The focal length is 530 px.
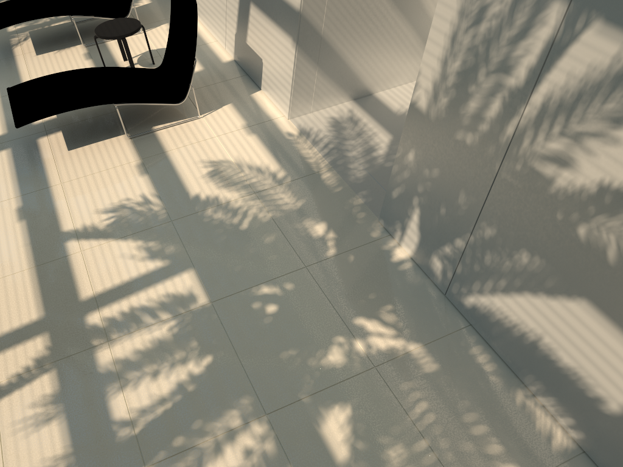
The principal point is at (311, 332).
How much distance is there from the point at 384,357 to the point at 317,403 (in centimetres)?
59

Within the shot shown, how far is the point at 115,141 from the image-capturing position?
5.74 metres

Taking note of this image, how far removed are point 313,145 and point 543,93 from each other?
2913mm

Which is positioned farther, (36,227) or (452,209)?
(36,227)

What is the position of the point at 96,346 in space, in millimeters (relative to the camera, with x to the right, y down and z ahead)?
(-1604, 110, 3956)

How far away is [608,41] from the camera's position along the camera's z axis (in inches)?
99.7

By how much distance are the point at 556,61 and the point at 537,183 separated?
2.06 ft

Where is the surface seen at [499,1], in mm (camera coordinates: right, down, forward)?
(1072, -1889, 3029)

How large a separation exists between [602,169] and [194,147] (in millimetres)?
4097

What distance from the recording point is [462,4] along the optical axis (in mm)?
3271

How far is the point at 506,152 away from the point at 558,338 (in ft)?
3.84

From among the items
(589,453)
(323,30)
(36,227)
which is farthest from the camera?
(323,30)

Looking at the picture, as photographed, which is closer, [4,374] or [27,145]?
[4,374]

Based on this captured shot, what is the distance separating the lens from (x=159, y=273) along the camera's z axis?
441 cm

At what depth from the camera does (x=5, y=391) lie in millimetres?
3750

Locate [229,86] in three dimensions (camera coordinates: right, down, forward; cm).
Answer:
(-98, -296, 637)

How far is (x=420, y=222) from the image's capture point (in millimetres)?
4133

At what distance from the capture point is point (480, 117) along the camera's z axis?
132 inches

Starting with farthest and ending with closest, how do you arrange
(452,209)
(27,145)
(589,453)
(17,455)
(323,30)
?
(27,145) → (323,30) → (452,209) → (17,455) → (589,453)

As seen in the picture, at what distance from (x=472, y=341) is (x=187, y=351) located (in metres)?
2.06

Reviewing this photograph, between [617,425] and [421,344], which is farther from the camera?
[421,344]

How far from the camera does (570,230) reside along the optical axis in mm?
2949

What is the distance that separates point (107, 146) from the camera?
568 centimetres
